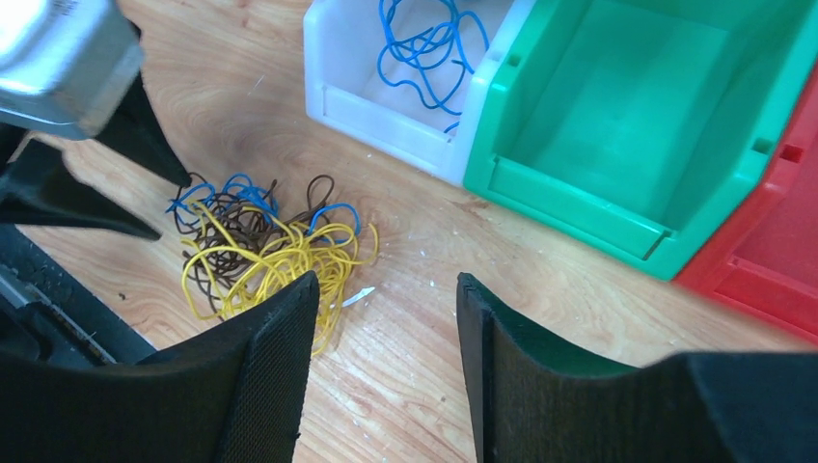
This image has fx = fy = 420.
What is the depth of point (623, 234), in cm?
21.2
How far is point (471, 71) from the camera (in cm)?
28.8
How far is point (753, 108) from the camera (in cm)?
18.3
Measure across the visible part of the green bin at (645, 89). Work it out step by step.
Real span ≈ 12.0 cm
Opposite edges: (517, 37), (770, 154)
Apparent span = √((770 - 517)² + (154 - 37)²) = 279 px
